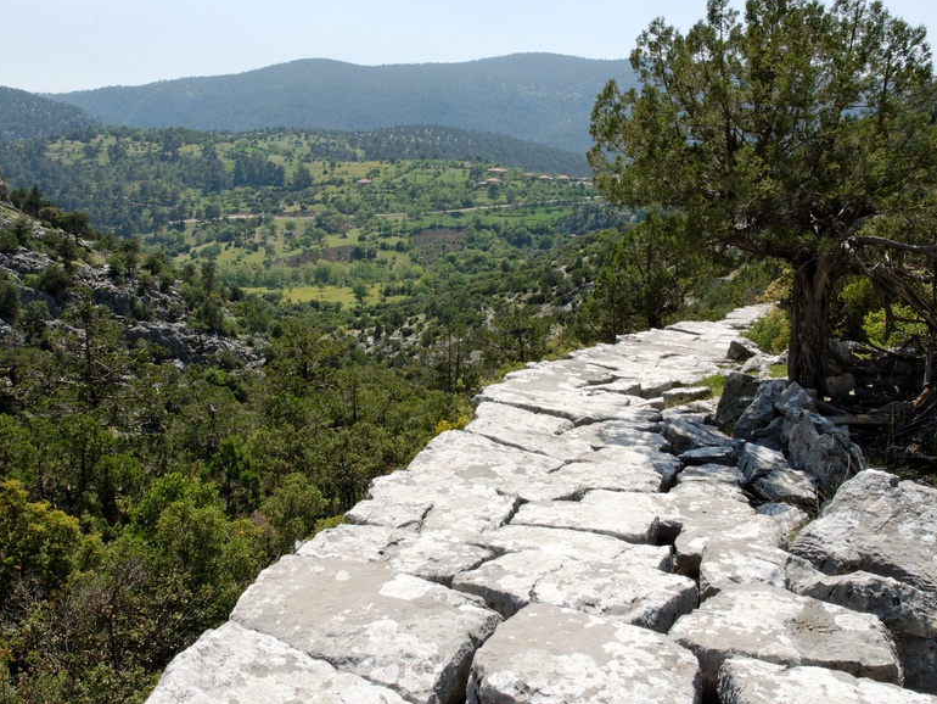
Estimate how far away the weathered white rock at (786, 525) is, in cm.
475.0
